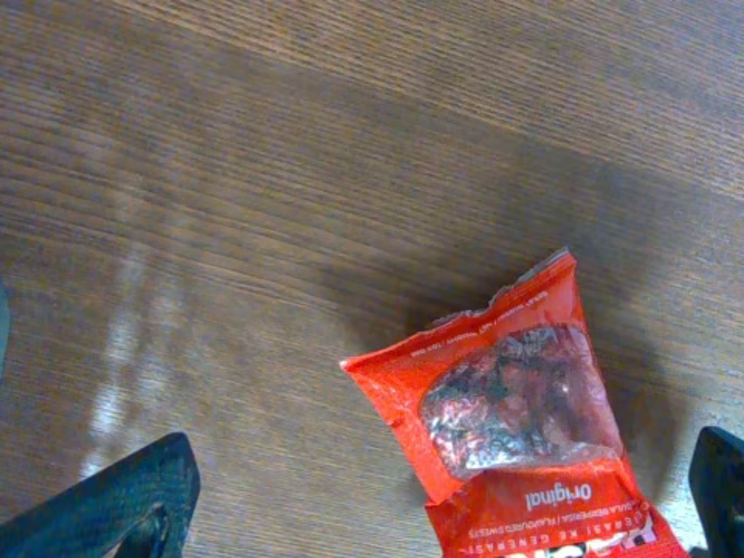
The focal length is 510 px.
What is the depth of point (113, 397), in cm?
23.8
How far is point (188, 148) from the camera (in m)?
0.22
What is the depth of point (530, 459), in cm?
22.4
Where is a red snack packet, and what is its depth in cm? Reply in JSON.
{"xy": [485, 388], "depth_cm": 21.3}
